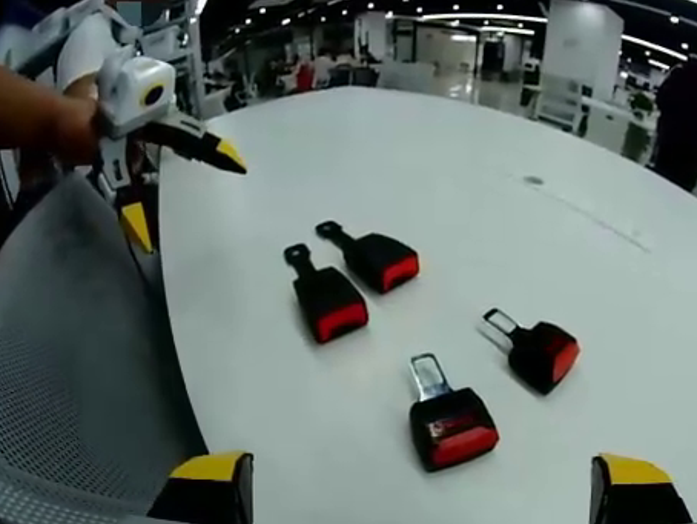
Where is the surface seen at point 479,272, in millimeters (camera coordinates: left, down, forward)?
(-142, 10, 334)

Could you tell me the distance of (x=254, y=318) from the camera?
31.6 centimetres

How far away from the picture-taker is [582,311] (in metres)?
0.271

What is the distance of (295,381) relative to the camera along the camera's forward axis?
25.3 centimetres

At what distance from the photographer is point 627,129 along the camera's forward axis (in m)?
2.431

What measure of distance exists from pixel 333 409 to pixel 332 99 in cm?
142.0

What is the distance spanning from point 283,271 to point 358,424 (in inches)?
8.08

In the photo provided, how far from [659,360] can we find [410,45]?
210.34 inches

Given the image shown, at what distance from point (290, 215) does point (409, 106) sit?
2.767 feet

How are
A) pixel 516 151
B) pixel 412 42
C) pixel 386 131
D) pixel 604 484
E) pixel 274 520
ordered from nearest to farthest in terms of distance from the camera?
pixel 604 484, pixel 274 520, pixel 516 151, pixel 386 131, pixel 412 42

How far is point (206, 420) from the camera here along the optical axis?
230 mm

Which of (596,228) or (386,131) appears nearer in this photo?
(596,228)

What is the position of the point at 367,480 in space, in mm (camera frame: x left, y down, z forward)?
(-7, 144, 182)

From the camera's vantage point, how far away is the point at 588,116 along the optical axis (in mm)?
2867

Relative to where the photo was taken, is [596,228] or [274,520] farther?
[596,228]

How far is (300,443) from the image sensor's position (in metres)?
0.209

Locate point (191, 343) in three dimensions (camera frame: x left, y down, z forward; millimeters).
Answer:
(164, 76, 299)

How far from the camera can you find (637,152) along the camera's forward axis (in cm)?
240.4

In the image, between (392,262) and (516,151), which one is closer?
(392,262)

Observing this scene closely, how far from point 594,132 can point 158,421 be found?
172.50 inches

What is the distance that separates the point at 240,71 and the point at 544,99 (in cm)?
450.9

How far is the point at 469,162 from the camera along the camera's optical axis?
60.2cm

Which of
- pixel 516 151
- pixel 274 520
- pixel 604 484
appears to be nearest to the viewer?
pixel 604 484
